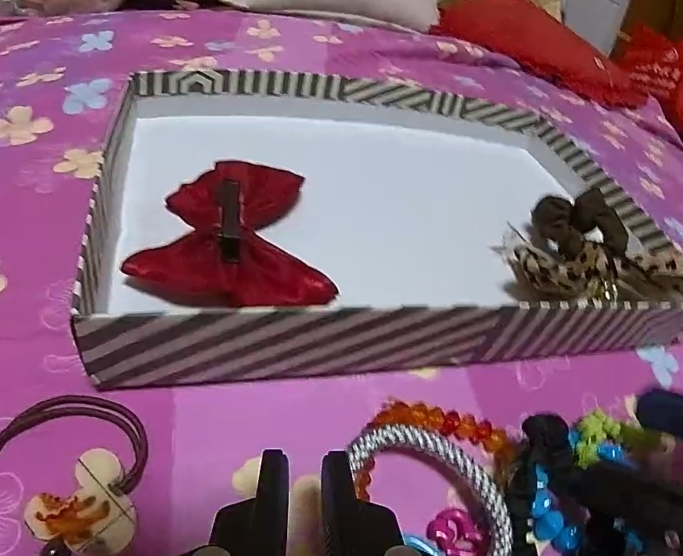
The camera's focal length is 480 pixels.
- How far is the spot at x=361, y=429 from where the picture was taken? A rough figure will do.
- 0.16 metres
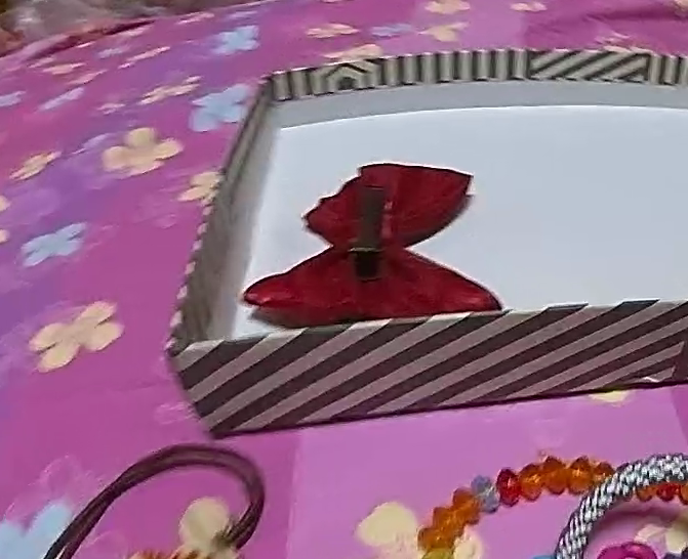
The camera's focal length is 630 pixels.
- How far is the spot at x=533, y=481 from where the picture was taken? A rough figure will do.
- 0.16 metres
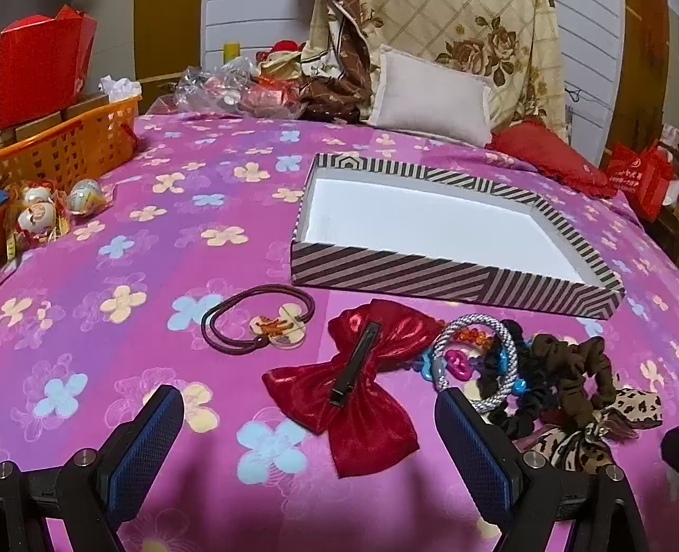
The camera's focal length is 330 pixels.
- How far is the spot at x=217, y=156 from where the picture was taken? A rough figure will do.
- 0.49 metres
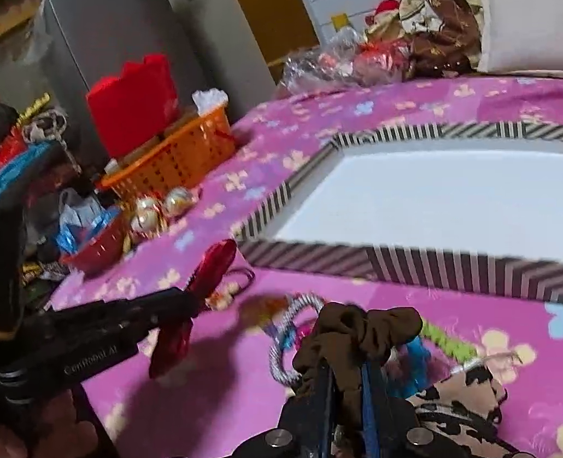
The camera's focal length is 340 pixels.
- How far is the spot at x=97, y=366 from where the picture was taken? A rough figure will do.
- 0.15 metres
